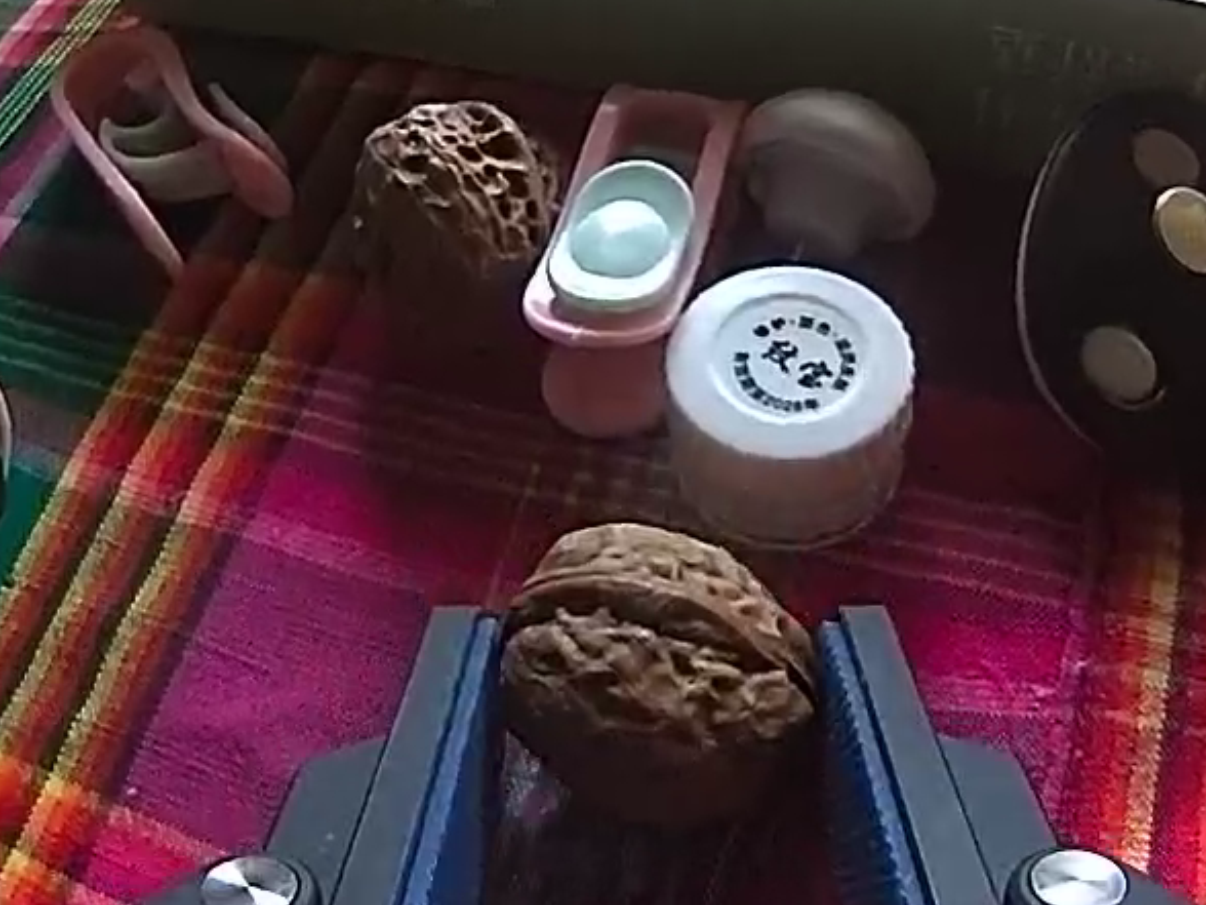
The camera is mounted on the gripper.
Operator: To have a horizontal scan of the image reach the pink clip only after the white cap at (790, 390), should it begin at the left or right edge?
A. right
B. left
Robot: A
Operator: If the black disc drifted to the right in the image, would it gain clearance from the pink clip?
A. no
B. yes
Robot: B
Operator: If detections are sorted by top-left-origin y in descending order, which comes first, the pink clip or the walnut?
A. the pink clip
B. the walnut
Robot: B
Operator: Taking horizontal pixel position as a number rising toward the right, does the black disc score lower than the walnut?
A. yes
B. no
Robot: B
Operator: Which half of the picture (left or right) would you mask so that the grey knob disappears?
A. left
B. right
Robot: B
